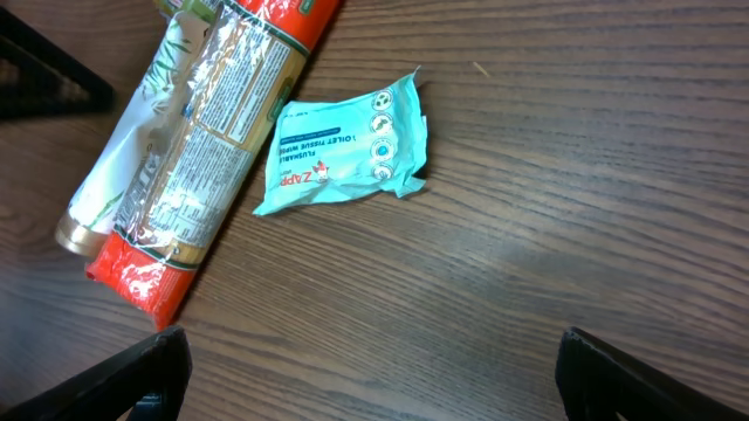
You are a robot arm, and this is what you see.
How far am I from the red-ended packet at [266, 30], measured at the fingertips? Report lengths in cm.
23.2 cm

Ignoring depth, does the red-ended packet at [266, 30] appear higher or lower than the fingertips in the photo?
higher

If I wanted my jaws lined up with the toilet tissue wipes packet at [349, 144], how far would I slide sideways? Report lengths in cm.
left 1.4 cm

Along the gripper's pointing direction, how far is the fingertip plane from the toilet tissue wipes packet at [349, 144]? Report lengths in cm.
15.1 cm

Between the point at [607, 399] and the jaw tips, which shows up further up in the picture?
the jaw tips

